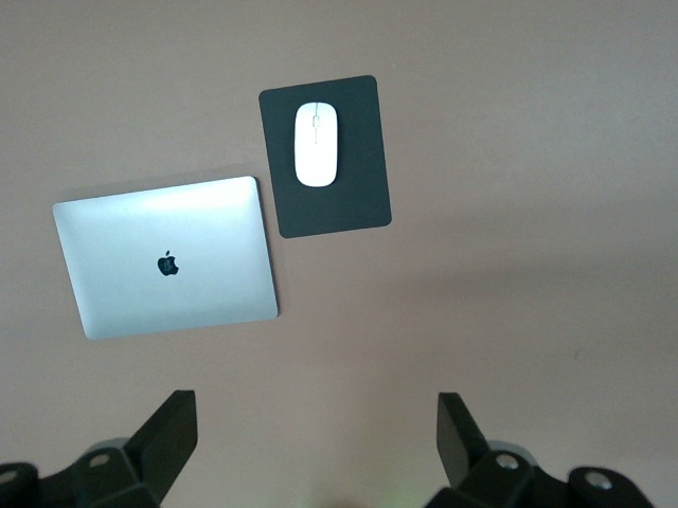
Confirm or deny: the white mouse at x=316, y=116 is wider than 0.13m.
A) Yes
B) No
B)

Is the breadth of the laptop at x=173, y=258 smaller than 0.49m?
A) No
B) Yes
B)

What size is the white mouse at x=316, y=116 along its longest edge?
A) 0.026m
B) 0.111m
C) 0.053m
B)

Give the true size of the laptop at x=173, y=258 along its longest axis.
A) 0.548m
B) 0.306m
B)

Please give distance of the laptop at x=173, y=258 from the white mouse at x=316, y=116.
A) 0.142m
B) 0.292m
B)

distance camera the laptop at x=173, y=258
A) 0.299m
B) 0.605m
B)

